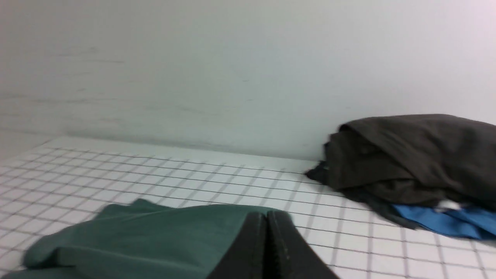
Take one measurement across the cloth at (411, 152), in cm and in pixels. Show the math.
Actual size ≈ 16.5 cm
Opposite edges: (409, 204), (413, 115)
Apparent size = sqrt((413 - 409)^2 + (204 - 115)^2) = 89 px
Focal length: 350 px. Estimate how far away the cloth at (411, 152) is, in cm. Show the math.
Distance = focal length * actual size / apparent size = 350 * 16.5 / 89 = 64.9 cm
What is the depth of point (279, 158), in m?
0.835
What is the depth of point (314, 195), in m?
0.670
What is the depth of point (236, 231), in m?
0.476
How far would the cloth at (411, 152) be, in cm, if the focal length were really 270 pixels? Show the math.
Distance = focal length * actual size / apparent size = 270 * 16.5 / 89 = 50.1 cm
